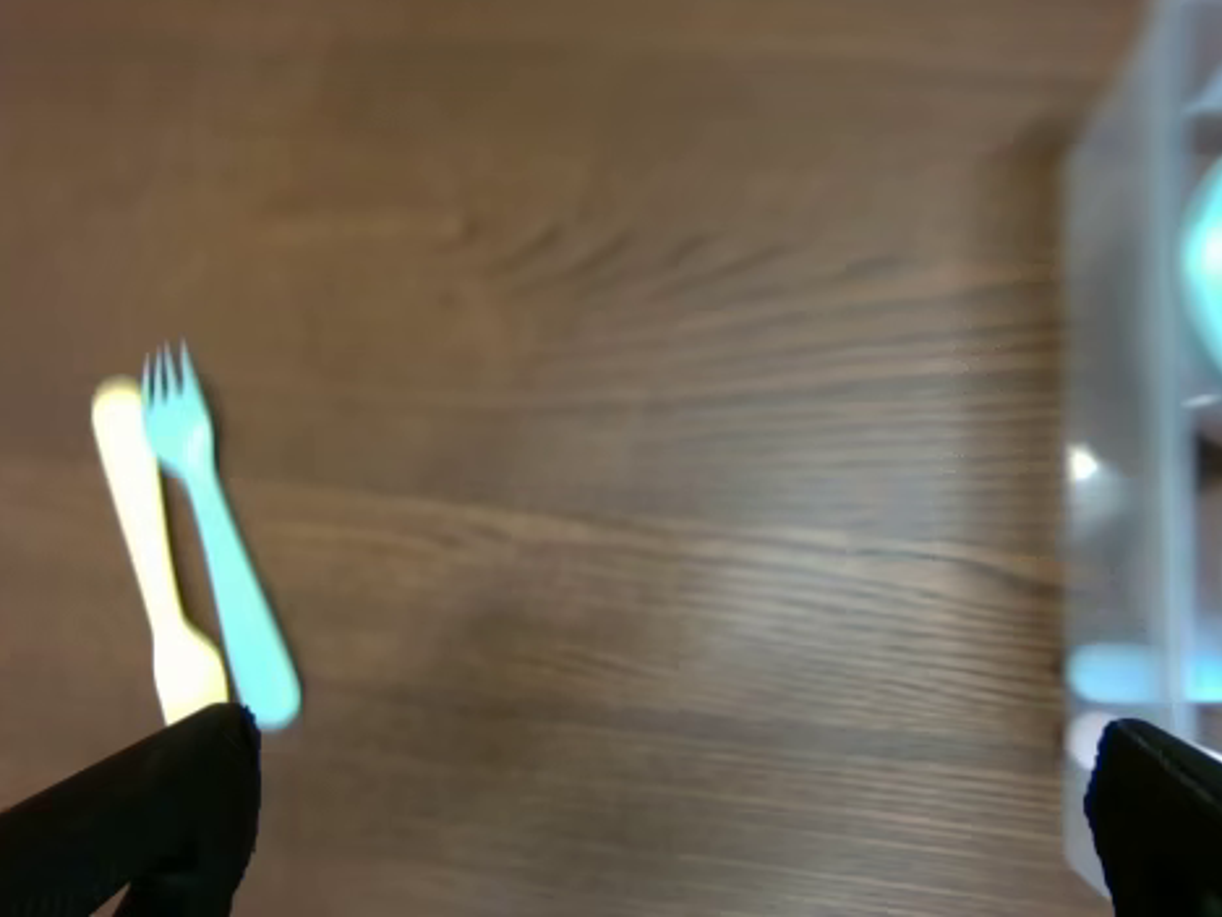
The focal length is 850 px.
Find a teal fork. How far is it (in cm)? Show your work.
Pixel: (176, 411)
Edges: (154, 355), (279, 726)
Apparent size = sqrt((279 - 154)^2 + (726 - 355)^2) = 391 px
Actual size ≈ 16.0 cm
Depth = focal length * actual size / apparent size = 850 * 16.0 / 391 = 34.8 cm
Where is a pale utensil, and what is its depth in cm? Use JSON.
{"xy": [189, 670], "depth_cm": 31.8}
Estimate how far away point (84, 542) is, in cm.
33.4
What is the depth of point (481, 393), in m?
0.345
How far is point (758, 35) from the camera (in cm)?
37.5
